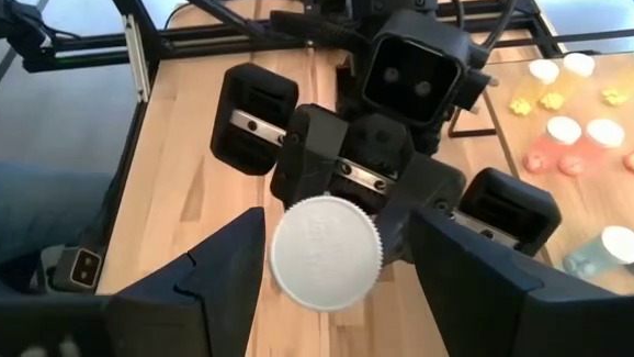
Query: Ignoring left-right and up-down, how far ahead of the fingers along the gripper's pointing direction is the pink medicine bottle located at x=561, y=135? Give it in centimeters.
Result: 20.0cm
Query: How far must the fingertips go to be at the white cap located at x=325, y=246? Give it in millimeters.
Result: 18mm
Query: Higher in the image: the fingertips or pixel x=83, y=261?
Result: the fingertips
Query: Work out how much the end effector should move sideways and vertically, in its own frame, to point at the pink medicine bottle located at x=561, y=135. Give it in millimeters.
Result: 209mm right; 33mm down
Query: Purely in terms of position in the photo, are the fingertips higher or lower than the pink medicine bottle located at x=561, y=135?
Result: lower
